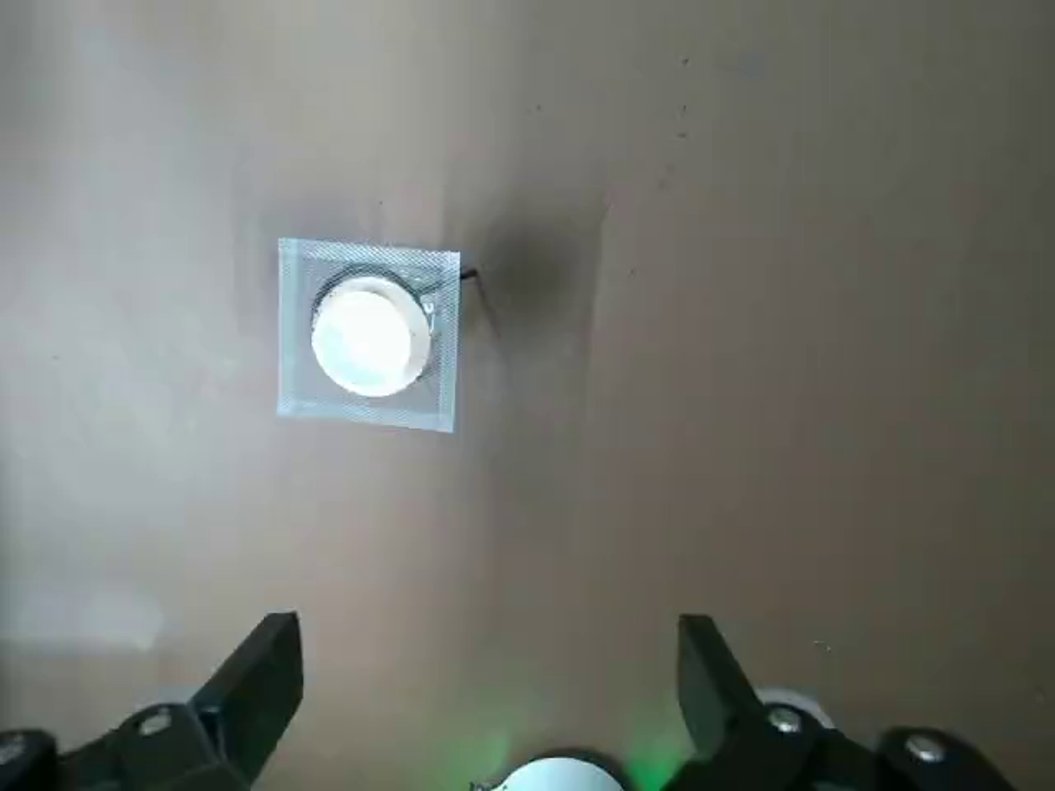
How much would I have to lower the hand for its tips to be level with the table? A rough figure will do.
43 cm

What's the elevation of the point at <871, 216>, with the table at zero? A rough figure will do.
0 cm

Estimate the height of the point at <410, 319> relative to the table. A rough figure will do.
14 cm

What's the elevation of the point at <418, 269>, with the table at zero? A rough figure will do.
13 cm

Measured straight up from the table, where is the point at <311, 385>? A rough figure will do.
13 cm

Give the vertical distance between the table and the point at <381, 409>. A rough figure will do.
13 cm

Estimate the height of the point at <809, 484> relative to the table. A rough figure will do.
0 cm

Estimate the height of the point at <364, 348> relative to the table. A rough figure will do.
15 cm

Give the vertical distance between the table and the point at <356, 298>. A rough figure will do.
15 cm

